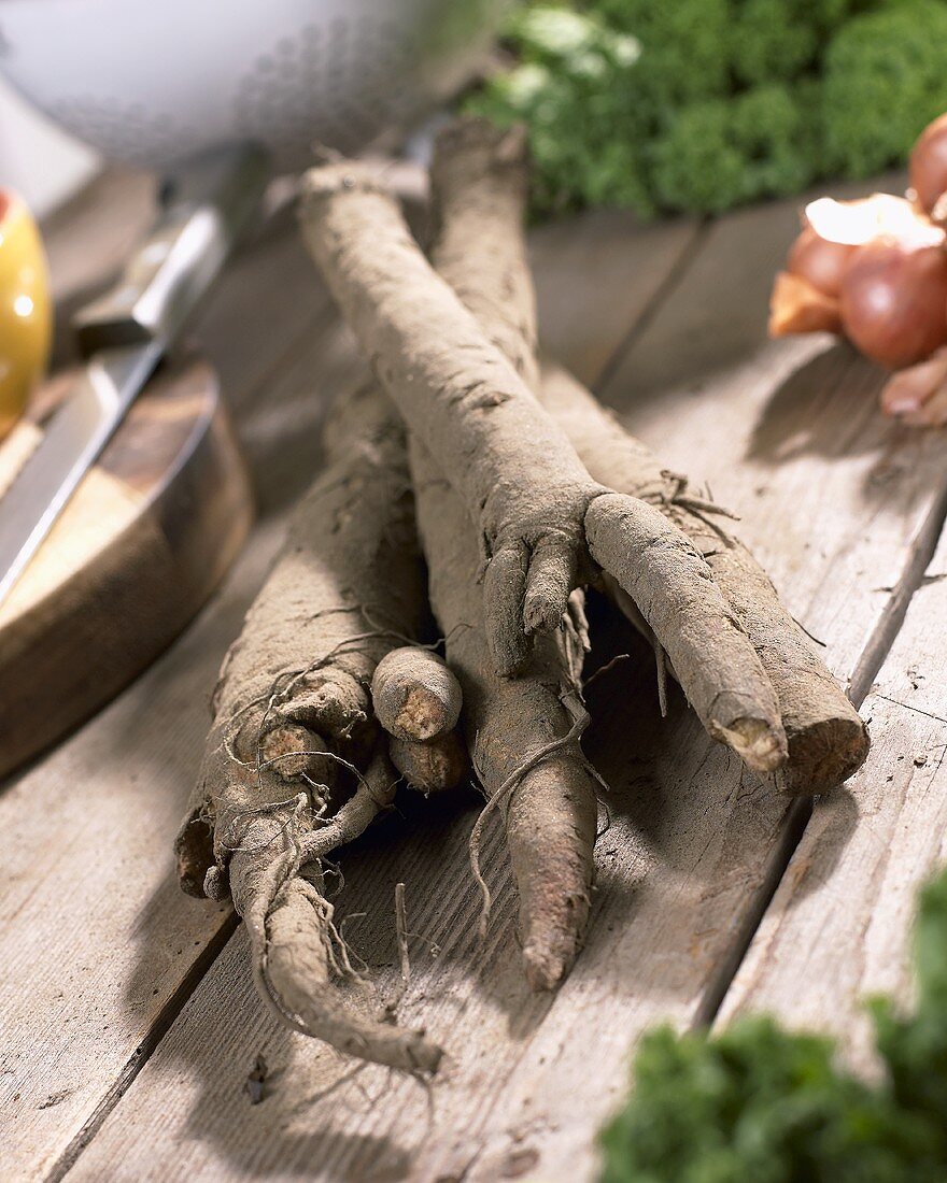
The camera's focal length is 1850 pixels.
- Depth estimate for the cut root end at column 824, row 756, please. (Unit: m) Return JSON.
- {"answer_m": 0.438}
- Where along the depth axis is the burdock root at column 314, row 737, counting from the camera? (Unit: m) Return JSON.
- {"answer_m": 0.470}
- Who's closer to the camera, the bundle of burdock roots at column 496, row 589 or the knife handle at column 177, row 251? Return JSON.
- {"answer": "bundle of burdock roots"}
- Range to the surface at column 206, row 950? (Unit: m) Return JSON.
- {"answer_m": 0.471}
- Identify whichever of the surface at column 893, row 309 and the surface at column 69, row 916 lies farther from the camera. Return JSON.
- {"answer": "surface at column 893, row 309"}
